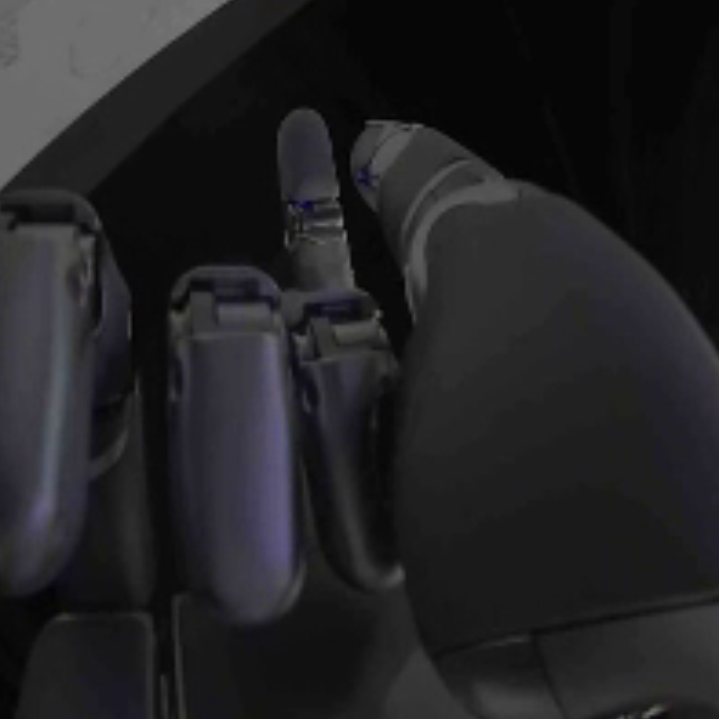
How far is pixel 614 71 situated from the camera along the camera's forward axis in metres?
0.740

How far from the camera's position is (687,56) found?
75.3 centimetres

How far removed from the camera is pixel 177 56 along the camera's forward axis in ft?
1.053

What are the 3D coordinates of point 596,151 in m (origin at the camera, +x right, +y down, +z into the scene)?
(0.431, -0.295, 0.788)

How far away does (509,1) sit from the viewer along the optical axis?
2.255 feet

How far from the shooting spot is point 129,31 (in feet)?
0.754

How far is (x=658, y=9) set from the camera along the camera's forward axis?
0.714 m

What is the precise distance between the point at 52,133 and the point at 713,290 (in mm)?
1208

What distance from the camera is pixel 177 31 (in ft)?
0.916

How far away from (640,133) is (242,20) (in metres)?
0.764

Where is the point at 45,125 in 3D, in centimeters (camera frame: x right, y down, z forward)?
(-17.0, -9.0, 22.2)

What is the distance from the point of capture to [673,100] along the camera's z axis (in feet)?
2.547

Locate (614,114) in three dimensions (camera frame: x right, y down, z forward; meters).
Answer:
(0.466, -0.348, 0.767)

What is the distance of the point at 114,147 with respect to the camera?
341 millimetres
